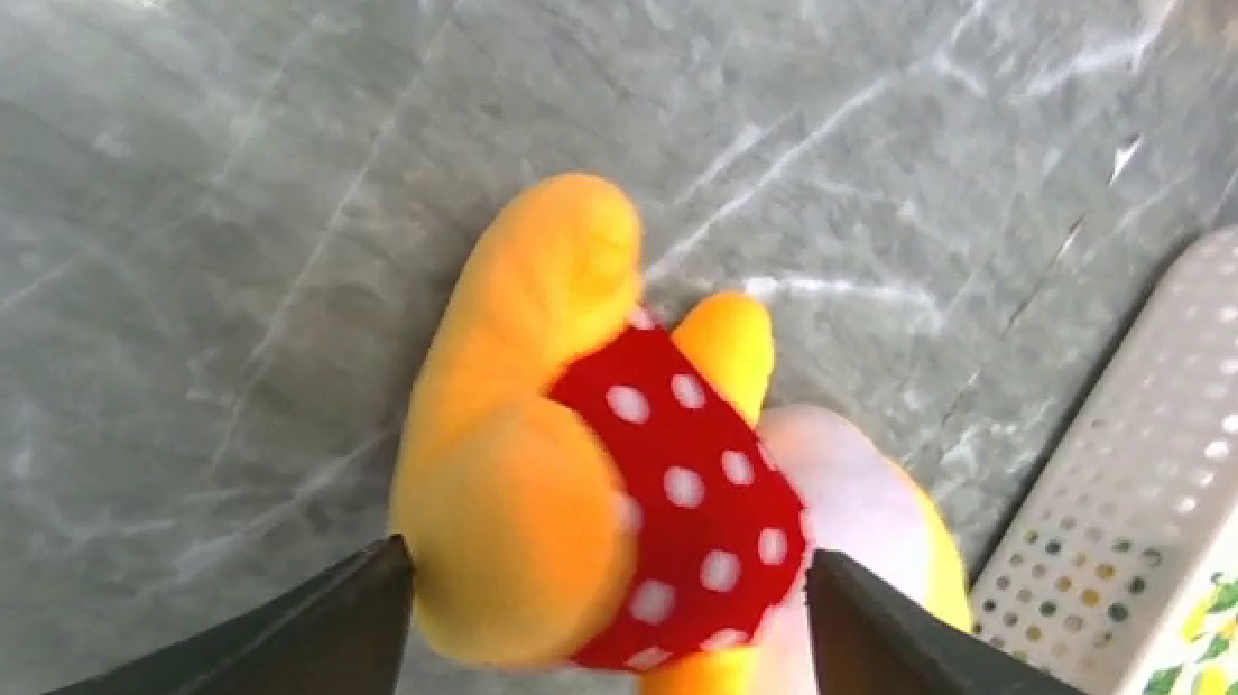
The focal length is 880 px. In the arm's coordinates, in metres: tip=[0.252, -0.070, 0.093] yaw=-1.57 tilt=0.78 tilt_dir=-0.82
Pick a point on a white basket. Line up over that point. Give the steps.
White basket: at (1162, 489)
Where the gripper would land: (594, 555)
Offset right in the picture ≈ 0.257 m
Offset up in the picture ≈ -0.056 m, ignoring height (the point only appears above the landing spot because of the viewpoint)
Picture right, in the arm's axes = (cos(yaw), sin(yaw)) = (cos(-1.57), sin(-1.57)) = (0.001, -1.000)
Picture up, in the arm's axes = (-sin(yaw), cos(yaw)) = (1.000, 0.001)
Move = offset right × picture right + offset up × picture up = 0.257 × (0.001, -1.000) + (-0.056) × (1.000, 0.001) = (-0.056, -0.257) m
Goal = tip + move = (0.252, -0.070) + (-0.056, -0.257) = (0.196, -0.327) m
Distance to move = √((-0.056)² + (-0.257)²) = 0.263 m
Already lined up (within 0.02 m)? 0.263 ≥ 0.02, so no
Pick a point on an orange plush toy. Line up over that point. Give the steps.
Orange plush toy: at (597, 516)
Where the gripper would land: (594, 555)
Offset right in the picture ≈ 0.003 m
Offset up in the picture ≈ 0.006 m
Picture right, in the arm's axes = (cos(yaw), sin(yaw)) = (cos(-1.57), sin(-1.57)) = (0.001, -1.000)
Picture up, in the arm's axes = (-sin(yaw), cos(yaw)) = (1.000, 0.001)
Move = offset right × picture right + offset up × picture up = 0.003 × (0.001, -1.000) + 0.006 × (1.000, 0.001) = (0.006, -0.003) m
Goal = tip + move = (0.252, -0.070) + (0.006, -0.003) = (0.258, -0.073) m
Distance to move = √(0.006² + (-0.003)²) = 0.007 m
Already lined up (within 0.02 m)? 0.007 < 0.02, so yes
